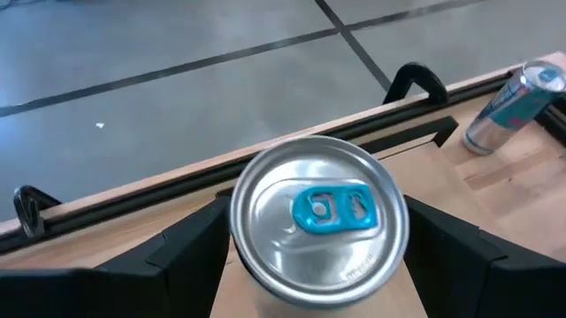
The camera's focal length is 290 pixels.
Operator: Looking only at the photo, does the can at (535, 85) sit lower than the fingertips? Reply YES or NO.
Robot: NO.
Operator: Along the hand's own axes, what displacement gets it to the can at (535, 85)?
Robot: 28.2 centimetres right / 2.6 centimetres up / 24.6 centimetres forward.
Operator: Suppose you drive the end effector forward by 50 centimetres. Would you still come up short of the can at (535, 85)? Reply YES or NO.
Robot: NO
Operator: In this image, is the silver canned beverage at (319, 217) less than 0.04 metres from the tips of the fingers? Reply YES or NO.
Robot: YES
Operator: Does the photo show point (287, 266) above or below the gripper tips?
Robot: Below.
